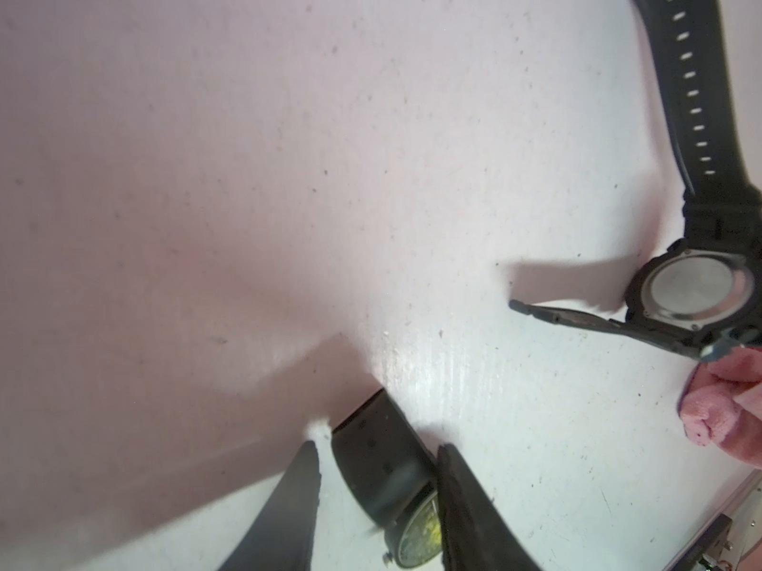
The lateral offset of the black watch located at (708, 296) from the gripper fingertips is 143 mm to the right.
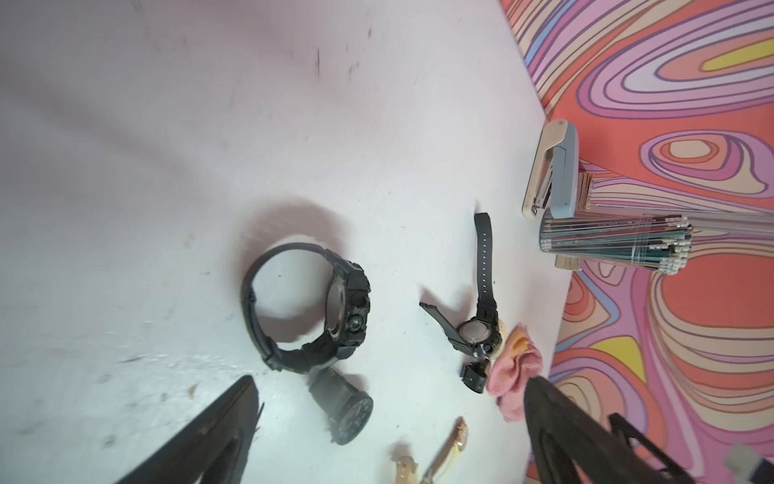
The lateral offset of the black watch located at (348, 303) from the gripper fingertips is 24 mm to the left.
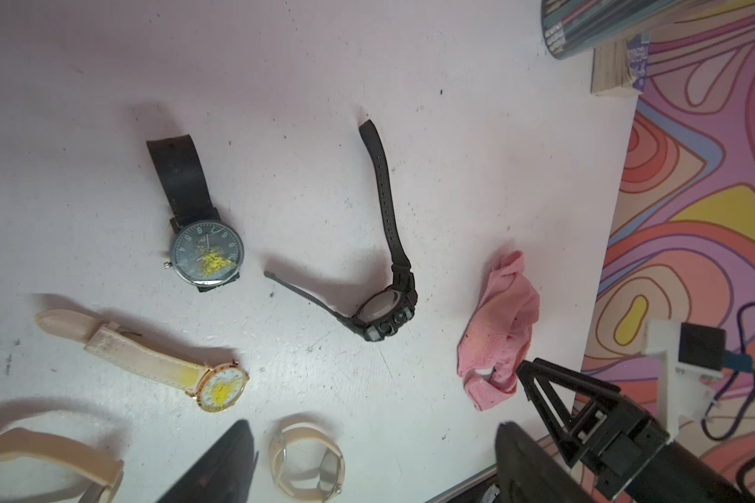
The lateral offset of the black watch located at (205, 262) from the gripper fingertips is 101 mm to the left.
